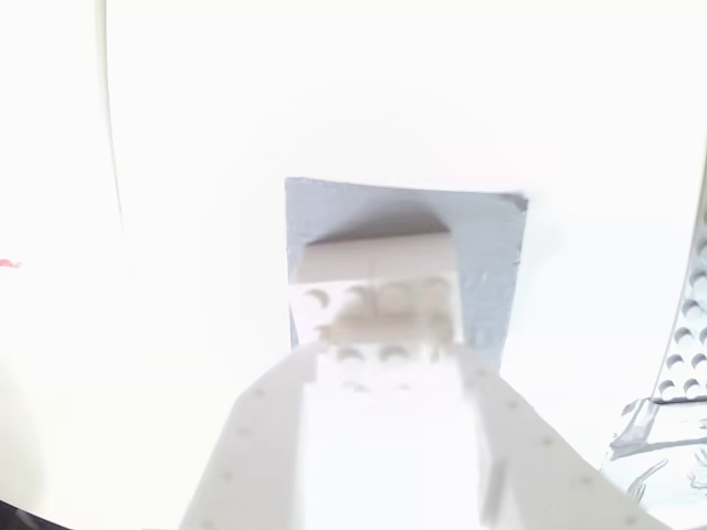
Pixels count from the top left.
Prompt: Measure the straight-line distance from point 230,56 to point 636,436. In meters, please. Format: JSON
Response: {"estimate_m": 0.146}

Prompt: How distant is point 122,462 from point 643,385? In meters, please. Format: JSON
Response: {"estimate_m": 0.164}

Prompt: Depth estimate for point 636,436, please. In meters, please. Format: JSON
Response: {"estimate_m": 0.149}

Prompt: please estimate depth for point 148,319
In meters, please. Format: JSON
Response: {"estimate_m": 0.148}

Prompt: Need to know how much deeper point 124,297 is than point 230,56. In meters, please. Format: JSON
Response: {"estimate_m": 0.025}

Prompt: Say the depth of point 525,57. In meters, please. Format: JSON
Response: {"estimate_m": 0.115}

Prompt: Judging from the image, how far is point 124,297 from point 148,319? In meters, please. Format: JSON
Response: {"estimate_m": 0.009}

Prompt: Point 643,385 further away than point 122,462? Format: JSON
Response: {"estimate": false}

